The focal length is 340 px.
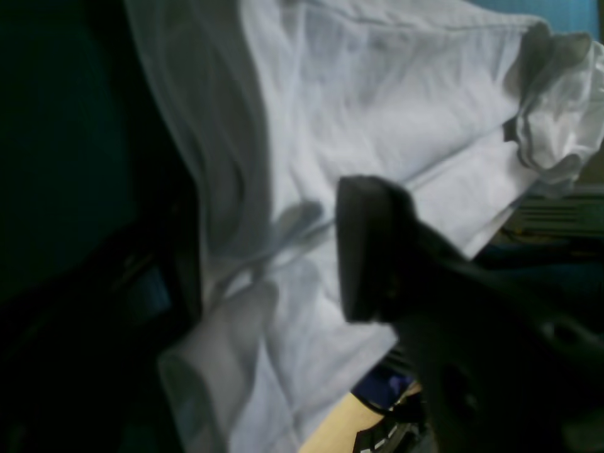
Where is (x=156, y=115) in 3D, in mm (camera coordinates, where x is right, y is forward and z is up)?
(-45, 105, 35)

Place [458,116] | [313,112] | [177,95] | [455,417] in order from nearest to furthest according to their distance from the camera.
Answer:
1. [455,417]
2. [177,95]
3. [313,112]
4. [458,116]

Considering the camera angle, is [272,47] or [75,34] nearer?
[75,34]

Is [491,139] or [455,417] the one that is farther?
[491,139]

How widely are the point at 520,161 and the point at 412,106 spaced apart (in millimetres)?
195

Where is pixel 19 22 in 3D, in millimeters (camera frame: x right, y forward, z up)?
(-68, 78, 49)

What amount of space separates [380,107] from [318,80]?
0.048 m

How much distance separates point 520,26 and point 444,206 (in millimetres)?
183

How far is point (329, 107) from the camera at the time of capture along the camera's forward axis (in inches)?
6.07

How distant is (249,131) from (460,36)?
0.180 metres

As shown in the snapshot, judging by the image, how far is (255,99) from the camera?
4.50 inches

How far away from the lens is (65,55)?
3.36 inches

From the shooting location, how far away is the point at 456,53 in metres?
0.223

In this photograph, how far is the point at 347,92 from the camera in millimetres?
161

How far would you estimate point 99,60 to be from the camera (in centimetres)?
9.1

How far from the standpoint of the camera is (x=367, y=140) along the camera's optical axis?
0.174 m

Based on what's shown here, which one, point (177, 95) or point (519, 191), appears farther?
point (519, 191)

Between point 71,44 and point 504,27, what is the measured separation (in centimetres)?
30.1

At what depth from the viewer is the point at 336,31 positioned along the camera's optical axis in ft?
0.479

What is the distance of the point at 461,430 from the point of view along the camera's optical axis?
7.1 cm

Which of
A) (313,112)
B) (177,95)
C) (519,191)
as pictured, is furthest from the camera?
(519,191)

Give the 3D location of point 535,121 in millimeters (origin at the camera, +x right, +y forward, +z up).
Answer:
(225, 341, 102)
